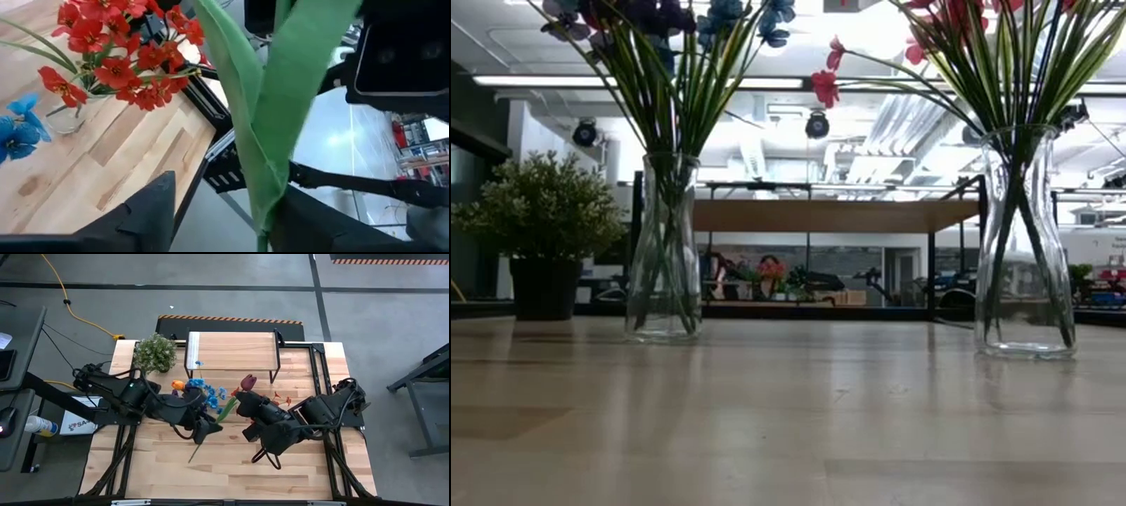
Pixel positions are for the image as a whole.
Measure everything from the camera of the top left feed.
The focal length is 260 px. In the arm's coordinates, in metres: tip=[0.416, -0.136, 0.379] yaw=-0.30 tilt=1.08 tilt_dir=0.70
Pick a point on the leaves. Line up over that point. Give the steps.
Leaves: pixel (264, 226)
Where the gripper would land: (11, 247)
Offset right in the picture ≈ 0.003 m
Offset up in the picture ≈ -0.018 m, ignoring height (the point only appears above the landing spot because of the viewpoint)
Picture right, in the arm's axes = (cos(yaw), sin(yaw)) = (cos(-0.30), sin(-0.30)) = (0.955, -0.296)
Picture up, in the arm's axes = (-sin(yaw), cos(yaw)) = (0.296, 0.955)
Move = offset right * picture right + offset up * picture up = 0.003 * (0.955, -0.296) + (-0.018) * (0.296, 0.955) = (-0.002, -0.018) m
Goal = tip + move = (0.416, -0.136) + (-0.002, -0.018) = (0.414, -0.154) m
Distance to move = sqrt((-0.002)^2 + (-0.018)^2) = 0.018 m
Already lined up (within 0.02 m)? 0.018 < 0.02, so yes
